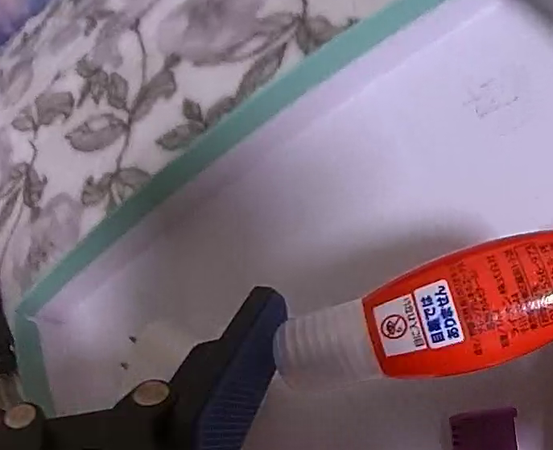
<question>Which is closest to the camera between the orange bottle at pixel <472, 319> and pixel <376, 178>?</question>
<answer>the orange bottle at pixel <472, 319></answer>
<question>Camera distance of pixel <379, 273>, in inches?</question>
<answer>6.7 in</answer>
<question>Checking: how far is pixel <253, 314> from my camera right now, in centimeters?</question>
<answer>11.3 cm</answer>
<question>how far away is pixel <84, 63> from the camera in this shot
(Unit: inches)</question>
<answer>12.5 in</answer>
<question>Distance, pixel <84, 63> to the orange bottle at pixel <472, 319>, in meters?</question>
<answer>0.312 m</answer>
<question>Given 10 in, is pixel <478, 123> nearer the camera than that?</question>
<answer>yes</answer>
